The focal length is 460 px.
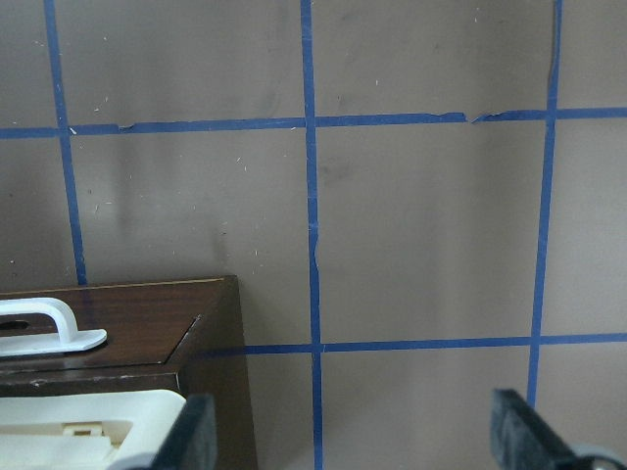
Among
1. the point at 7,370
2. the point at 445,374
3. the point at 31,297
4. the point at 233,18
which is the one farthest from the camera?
the point at 445,374

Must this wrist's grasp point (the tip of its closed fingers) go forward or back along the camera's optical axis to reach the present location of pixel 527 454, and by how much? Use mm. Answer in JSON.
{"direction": "back", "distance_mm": 42}

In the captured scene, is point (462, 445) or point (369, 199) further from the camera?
point (462, 445)

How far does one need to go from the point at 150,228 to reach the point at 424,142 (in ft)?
0.950

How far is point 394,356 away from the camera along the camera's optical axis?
1.622 ft

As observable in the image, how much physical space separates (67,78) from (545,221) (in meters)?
0.494

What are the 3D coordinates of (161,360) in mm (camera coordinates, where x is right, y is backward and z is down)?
(-101, -298, 81)

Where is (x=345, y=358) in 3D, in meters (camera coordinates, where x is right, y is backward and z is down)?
(0.033, -0.495, 0.132)

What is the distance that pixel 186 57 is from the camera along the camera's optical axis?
433 millimetres

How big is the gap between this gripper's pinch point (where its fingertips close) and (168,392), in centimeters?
15.6

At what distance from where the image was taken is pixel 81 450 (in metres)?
0.253

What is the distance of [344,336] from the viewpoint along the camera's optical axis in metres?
0.490

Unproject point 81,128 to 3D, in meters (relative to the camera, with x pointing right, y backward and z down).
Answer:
(-0.229, -0.446, -0.107)

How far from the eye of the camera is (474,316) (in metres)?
0.486

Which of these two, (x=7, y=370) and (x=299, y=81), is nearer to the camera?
(x=7, y=370)

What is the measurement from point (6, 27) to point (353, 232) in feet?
1.266

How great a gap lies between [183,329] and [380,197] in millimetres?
230

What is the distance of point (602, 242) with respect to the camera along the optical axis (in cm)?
47.0

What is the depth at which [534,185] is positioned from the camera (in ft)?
1.504

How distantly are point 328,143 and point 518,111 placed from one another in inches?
7.40

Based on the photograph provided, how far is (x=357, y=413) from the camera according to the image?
508 mm

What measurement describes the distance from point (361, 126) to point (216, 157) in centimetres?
14.6

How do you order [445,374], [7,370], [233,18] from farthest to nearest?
1. [445,374]
2. [233,18]
3. [7,370]

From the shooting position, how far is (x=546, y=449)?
0.362 ft

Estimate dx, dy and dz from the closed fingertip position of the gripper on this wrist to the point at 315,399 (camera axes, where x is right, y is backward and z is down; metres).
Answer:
(-0.011, -0.344, 0.121)

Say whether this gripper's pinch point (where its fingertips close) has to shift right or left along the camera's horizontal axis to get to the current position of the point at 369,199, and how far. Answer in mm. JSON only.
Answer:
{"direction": "right", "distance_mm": 43}
